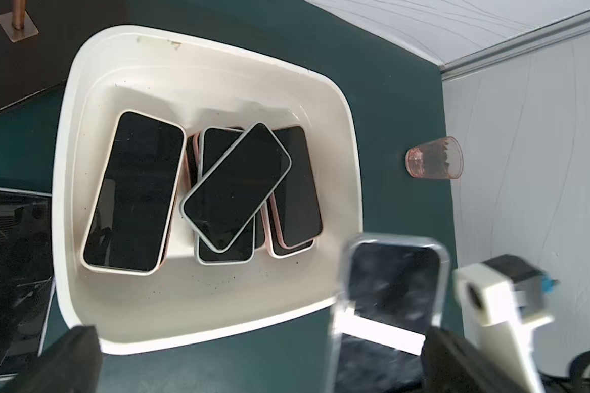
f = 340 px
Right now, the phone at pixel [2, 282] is 0.309 m from the gripper tips.
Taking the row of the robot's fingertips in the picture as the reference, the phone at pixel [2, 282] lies above it.
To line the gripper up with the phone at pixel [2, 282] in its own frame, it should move 0.227 m to the left and 0.140 m down.
